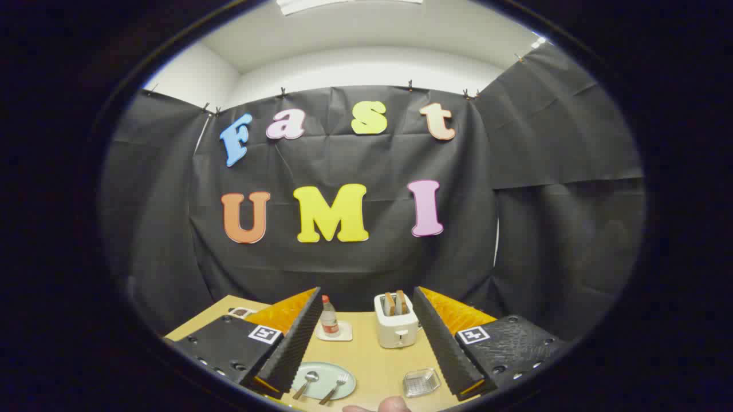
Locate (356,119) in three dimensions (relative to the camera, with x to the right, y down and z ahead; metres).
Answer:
(-0.084, -0.562, 0.886)

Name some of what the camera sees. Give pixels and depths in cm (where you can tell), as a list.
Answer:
- plate (324, 370)
- toaster (394, 327): 41.5 cm
- wire cutlery holder (420, 383)

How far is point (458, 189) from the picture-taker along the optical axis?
2.905 feet

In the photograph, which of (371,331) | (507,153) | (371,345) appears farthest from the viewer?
(507,153)

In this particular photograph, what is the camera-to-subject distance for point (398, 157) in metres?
0.888

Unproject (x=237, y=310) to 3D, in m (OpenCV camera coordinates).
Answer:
(-0.627, 0.536, 0.546)

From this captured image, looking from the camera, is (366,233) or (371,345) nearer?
(371,345)

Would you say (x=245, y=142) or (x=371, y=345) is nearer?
(x=371, y=345)

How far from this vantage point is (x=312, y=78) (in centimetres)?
88.5

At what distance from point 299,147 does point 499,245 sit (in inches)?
48.14

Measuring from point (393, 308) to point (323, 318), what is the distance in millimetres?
230

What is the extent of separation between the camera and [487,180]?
86.2 centimetres

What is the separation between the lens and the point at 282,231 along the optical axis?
0.815 meters

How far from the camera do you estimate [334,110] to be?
88.0cm

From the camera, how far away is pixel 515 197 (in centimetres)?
72.1

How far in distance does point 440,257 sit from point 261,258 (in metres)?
0.910

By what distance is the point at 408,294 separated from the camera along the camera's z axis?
2.752 ft

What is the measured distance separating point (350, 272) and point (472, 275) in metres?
0.649
